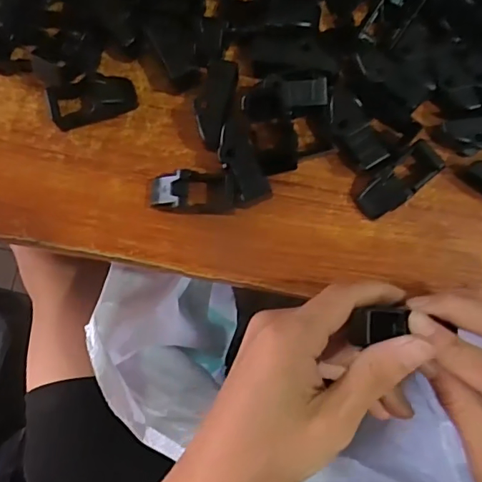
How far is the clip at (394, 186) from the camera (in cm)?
28.2
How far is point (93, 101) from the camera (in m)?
0.291
